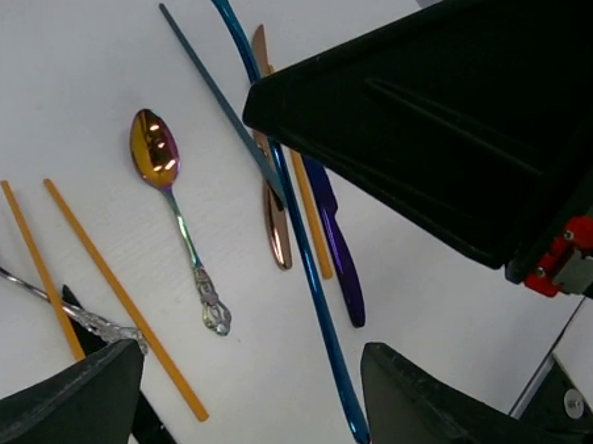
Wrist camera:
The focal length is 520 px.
Suppose this picture is shown in an ordinary, unmirrored preview. Does the iridescent spoon at (153, 146) appear on the left or right side of the gold knife at (272, 206)?
Left.

If a sideways scanning beam hits the gold knife at (272, 206) after the iridescent spoon at (153, 146), is it travelling toward the left or right?
Right.

